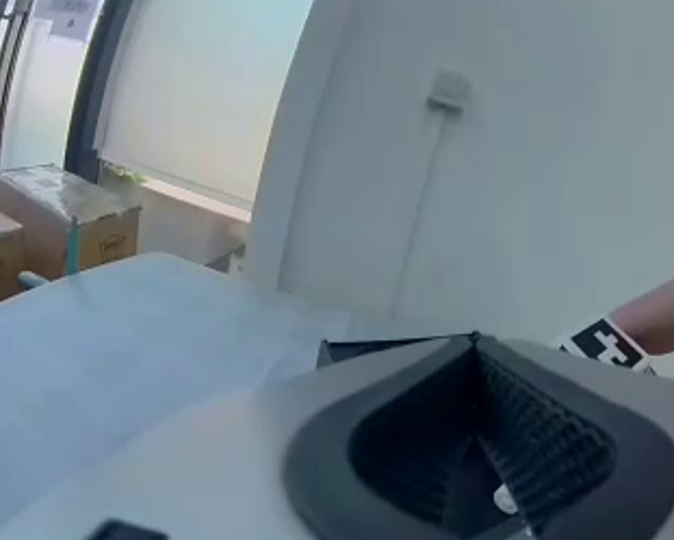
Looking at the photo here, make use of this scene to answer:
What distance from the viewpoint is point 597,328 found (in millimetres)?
235

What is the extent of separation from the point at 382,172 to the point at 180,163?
0.88 m

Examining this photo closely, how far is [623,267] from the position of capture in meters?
0.71

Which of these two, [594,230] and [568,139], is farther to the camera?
[594,230]

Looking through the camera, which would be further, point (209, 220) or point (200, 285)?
point (209, 220)

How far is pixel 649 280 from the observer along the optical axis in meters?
0.71

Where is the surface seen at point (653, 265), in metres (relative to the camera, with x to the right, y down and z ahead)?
(0.918, 0.048, 0.689)

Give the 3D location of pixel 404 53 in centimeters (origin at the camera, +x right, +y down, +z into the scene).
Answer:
(12.5, -49.3, 63.9)

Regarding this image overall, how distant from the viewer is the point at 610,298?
0.74 metres

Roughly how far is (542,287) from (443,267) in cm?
28.5

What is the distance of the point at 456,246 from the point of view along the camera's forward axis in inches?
30.18

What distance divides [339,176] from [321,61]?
27.0 centimetres

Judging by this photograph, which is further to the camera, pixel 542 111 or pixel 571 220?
pixel 571 220

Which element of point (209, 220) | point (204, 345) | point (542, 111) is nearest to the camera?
point (204, 345)

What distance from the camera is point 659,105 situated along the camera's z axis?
52.5 centimetres

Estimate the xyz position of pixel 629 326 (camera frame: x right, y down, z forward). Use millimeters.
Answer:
(268, 74, 237)

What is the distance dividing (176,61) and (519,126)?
124.7 centimetres

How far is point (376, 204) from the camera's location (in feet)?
2.52

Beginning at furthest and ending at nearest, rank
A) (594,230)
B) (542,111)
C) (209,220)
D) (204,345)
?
1. (209,220)
2. (594,230)
3. (542,111)
4. (204,345)

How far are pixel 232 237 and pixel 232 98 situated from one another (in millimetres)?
499

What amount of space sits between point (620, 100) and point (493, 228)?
51.6 cm

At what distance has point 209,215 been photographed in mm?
1291

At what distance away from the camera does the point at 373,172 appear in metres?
0.74
